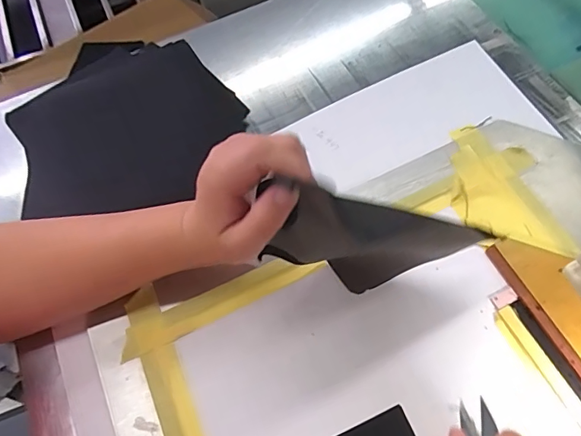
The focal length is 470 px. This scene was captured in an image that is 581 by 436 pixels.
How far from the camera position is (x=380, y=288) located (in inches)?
14.11

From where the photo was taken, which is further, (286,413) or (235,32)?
(235,32)

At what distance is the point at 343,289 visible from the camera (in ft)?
1.182

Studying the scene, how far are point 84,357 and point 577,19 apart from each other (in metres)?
0.556

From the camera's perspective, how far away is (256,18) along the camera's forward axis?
1.750 feet

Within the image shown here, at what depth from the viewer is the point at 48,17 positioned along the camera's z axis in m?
1.691

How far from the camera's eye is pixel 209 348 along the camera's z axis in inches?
13.87

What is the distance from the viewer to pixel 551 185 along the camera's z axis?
0.380 meters

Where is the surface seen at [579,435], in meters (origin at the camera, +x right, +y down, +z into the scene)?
(0.188, 0.141, 0.295)

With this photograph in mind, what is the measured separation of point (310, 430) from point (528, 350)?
16.2 cm

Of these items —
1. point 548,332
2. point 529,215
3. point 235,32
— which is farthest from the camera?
point 235,32

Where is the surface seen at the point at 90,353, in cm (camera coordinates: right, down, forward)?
(-14.6, 10.0, 36.0)

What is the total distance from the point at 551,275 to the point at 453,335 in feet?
0.286

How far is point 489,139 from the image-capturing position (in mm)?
402

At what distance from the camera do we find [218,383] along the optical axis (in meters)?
0.340

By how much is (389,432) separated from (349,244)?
129mm

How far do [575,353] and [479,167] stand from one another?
16.2 cm

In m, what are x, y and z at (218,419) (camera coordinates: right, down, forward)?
(-0.049, 0.138, 0.329)

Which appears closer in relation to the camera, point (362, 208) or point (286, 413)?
point (362, 208)

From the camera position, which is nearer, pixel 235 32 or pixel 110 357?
pixel 110 357

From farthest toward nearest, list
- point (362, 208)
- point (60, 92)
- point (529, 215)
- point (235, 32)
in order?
point (235, 32) → point (60, 92) → point (529, 215) → point (362, 208)

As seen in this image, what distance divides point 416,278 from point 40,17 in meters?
1.721

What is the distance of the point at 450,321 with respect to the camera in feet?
1.120
